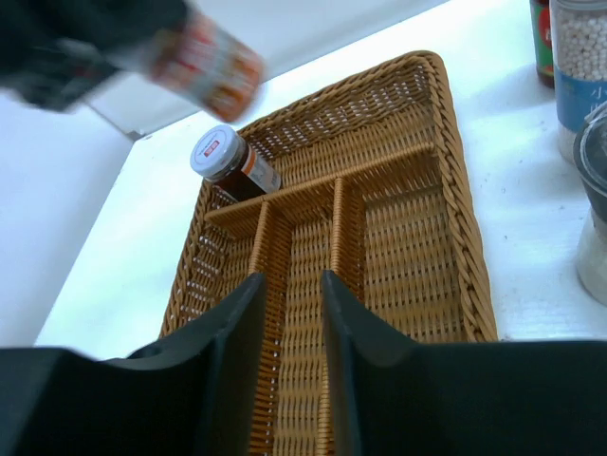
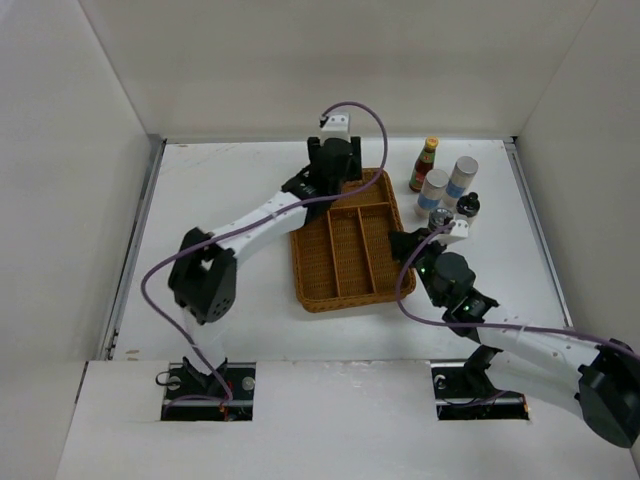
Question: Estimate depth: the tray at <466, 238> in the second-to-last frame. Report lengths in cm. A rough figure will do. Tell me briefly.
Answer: Somewhere near 24 centimetres.

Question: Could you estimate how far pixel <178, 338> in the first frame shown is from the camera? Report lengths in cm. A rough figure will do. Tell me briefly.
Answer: That's 8 centimetres.

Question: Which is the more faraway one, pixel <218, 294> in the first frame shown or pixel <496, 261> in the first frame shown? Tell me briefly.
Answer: That would be pixel <218, 294> in the first frame shown.

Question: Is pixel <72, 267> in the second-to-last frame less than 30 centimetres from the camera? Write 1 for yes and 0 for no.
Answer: 0

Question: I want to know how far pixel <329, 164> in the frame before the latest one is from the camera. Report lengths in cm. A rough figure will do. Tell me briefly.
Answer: Somewhere near 43 centimetres.

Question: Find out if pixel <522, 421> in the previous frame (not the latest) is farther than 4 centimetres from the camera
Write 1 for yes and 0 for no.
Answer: 0

